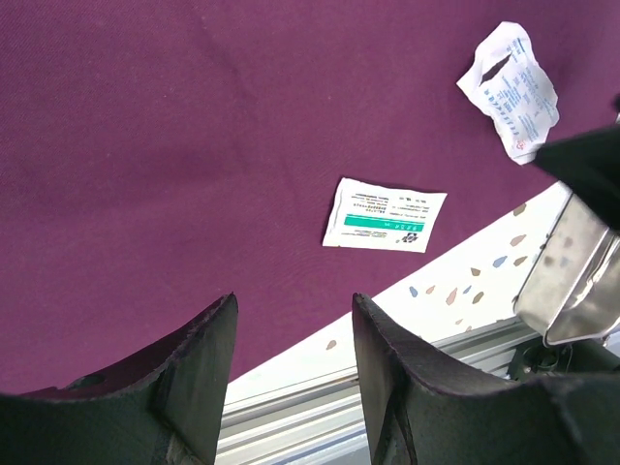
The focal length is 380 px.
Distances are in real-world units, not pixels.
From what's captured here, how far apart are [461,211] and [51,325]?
0.285 meters

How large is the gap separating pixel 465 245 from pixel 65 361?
0.305 meters

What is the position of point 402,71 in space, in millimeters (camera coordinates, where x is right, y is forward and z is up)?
(51, 222, 97)

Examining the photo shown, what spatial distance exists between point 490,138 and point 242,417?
0.294 m

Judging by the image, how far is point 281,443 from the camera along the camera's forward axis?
0.347 meters

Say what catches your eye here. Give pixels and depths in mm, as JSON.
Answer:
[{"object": "cloth", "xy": [293, 302], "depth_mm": 267}]

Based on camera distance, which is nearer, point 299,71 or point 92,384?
point 92,384

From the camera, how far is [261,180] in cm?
21.6

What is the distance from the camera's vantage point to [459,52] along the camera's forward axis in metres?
0.233

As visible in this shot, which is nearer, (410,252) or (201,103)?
(201,103)

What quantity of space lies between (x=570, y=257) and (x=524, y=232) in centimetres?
5.2

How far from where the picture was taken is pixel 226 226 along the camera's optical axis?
220mm

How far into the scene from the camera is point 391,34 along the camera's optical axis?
0.209 m

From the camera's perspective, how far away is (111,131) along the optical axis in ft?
0.571

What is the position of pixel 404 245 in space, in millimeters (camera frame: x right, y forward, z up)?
(67, 286, -7)

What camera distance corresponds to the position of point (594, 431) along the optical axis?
0.102 feet

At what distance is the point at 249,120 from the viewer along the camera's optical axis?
0.199 meters

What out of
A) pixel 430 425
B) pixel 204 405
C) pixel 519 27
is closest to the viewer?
pixel 430 425
